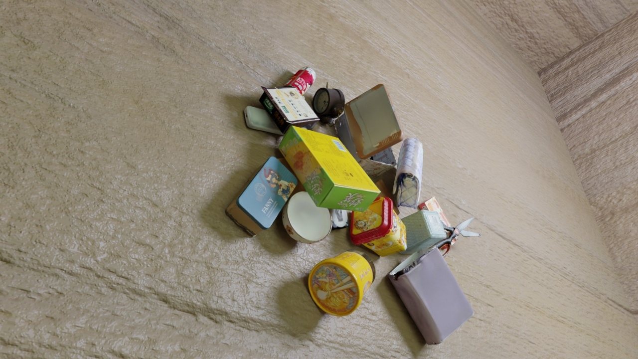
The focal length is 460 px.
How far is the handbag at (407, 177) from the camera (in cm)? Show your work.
Edges: (412, 137), (404, 207)
Real size: about 19.8 cm
Apparent size = sqrt((412 - 404)^2 + (207 - 137)^2) = 70 px
Distance from the camera = focal length * real size / apparent size = 460 * 19.8 / 70 = 130.1 cm
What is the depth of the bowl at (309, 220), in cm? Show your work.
Edges: (305, 191), (305, 243)
Real size: about 11.2 cm
Apparent size = 243 - 191 = 52 px
Distance from the camera = focal length * real size / apparent size = 460 * 11.2 / 52 = 99.1 cm
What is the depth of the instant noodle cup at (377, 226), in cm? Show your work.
Edges: (379, 197), (379, 255)
Real size: about 14.5 cm
Apparent size = 255 - 197 = 58 px
Distance from the camera = focal length * real size / apparent size = 460 * 14.5 / 58 = 115.0 cm
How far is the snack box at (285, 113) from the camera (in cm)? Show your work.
Edges: (262, 87), (318, 121)
Real size: about 15.7 cm
Apparent size = sqrt((318 - 262)^2 + (121 - 87)^2) = 66 px
Distance from the camera = focal length * real size / apparent size = 460 * 15.7 / 66 = 109.4 cm
